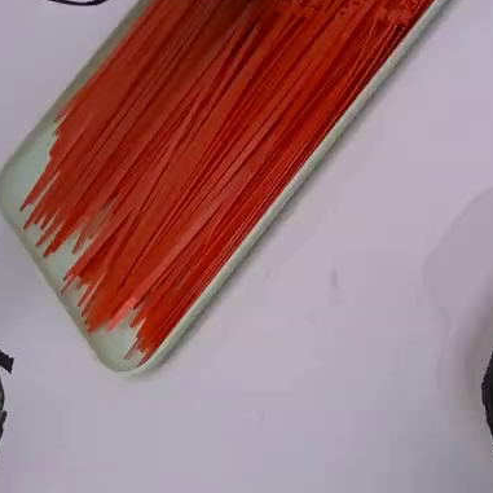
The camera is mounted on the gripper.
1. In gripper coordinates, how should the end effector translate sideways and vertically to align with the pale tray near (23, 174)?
Left by 19.8 centimeters and down by 11.2 centimeters.
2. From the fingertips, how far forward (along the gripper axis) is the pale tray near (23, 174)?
34.0 centimeters.
